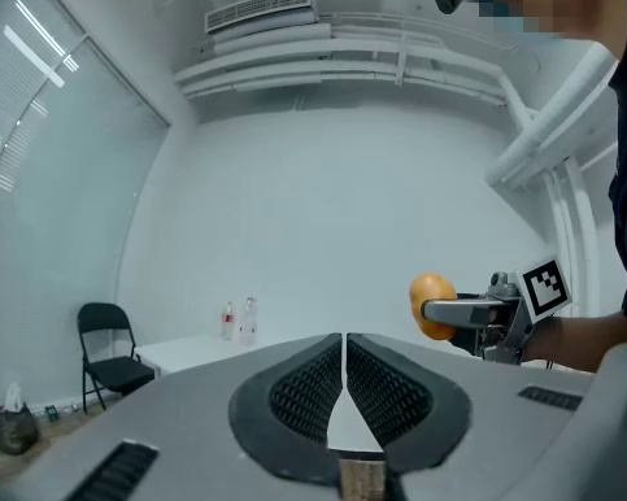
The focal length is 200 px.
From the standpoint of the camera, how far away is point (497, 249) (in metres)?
1.021

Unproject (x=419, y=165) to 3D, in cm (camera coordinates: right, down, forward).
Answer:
(80.3, -65.4, 127.6)

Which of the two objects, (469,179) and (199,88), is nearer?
(469,179)

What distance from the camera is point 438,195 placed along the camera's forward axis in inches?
47.14

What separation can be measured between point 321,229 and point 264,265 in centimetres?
46.3

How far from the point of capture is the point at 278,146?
61.99 inches

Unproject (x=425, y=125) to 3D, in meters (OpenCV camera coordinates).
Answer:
(0.953, -1.106, 1.345)

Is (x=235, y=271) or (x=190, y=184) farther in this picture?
(x=190, y=184)

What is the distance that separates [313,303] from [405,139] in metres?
1.460

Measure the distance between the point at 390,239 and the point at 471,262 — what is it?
1.948 ft

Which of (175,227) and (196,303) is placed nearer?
(196,303)

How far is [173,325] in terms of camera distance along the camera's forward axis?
4.615 ft

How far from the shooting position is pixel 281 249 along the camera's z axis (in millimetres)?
1343

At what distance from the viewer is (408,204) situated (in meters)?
1.231

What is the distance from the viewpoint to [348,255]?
1240 mm

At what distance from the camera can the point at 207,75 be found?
1463mm

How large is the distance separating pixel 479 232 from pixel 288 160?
61.70 inches
